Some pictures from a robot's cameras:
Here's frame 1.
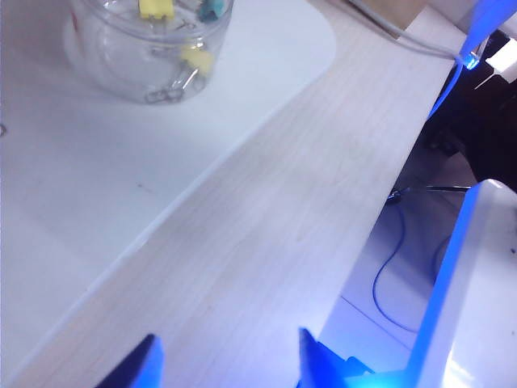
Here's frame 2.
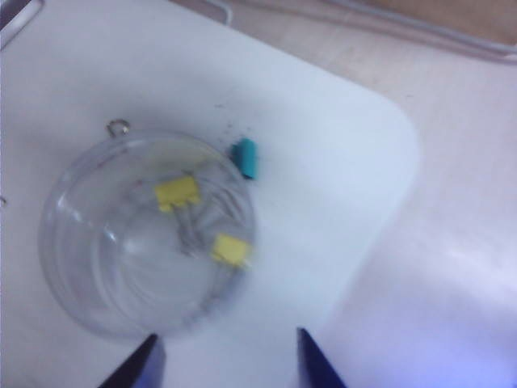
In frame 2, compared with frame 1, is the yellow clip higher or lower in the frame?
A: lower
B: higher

A

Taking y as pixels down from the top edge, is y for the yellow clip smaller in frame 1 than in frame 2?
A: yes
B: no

A

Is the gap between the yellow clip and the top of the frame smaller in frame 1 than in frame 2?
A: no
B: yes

B

